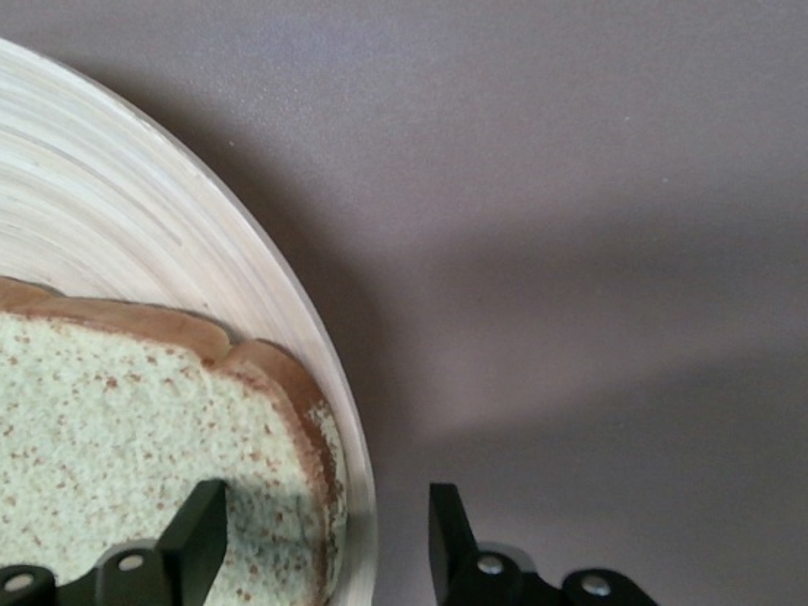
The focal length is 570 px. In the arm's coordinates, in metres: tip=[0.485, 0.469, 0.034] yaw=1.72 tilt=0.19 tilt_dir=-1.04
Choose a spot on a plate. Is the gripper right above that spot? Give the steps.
Plate: pixel (34, 177)
Where the gripper would land: (330, 510)
Error right in the picture ~ -0.089 m
Error up in the picture ~ 0.096 m
Picture right, in the arm's axes = (cos(yaw), sin(yaw)) = (cos(1.72), sin(1.72)) = (-0.149, 0.989)
Picture up, in the arm's axes = (-sin(yaw), cos(yaw)) = (-0.989, -0.149)
Move = error right * picture right + error up * picture up = -0.089 * (-0.149, 0.989) + 0.096 * (-0.989, -0.149) = (-0.082, -0.102) m
New position = tip + move = (0.485, 0.469) + (-0.082, -0.102) = (0.403, 0.367) m
Length of the move = sqrt((-0.082)**2 + (-0.102)**2) = 0.131 m
Lined up (within 0.02 m)? 0.131 >= 0.02, so no
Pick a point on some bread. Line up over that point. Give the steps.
Bread: pixel (86, 411)
Where the gripper would land: (330, 510)
Error right in the picture ~ -0.070 m
Error up in the picture ~ 0.030 m
Picture right, in the arm's axes = (cos(yaw), sin(yaw)) = (cos(1.72), sin(1.72)) = (-0.149, 0.989)
Picture up, in the arm's axes = (-sin(yaw), cos(yaw)) = (-0.989, -0.149)
Move = error right * picture right + error up * picture up = -0.070 * (-0.149, 0.989) + 0.030 * (-0.989, -0.149) = (-0.019, -0.074) m
New position = tip + move = (0.485, 0.469) + (-0.019, -0.074) = (0.466, 0.395) m
Length of the move = sqrt((-0.019)**2 + (-0.074)**2) = 0.076 m
Lined up before the move (within 0.02 m)? 0.076 >= 0.02, so no
